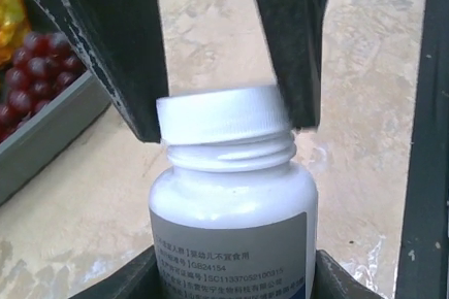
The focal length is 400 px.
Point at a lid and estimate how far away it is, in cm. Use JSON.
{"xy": [242, 112], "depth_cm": 9.8}
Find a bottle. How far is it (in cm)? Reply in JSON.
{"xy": [232, 207], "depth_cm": 10.2}
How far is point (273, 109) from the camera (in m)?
0.101
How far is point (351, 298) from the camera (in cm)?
9.5
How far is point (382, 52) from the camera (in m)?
0.431
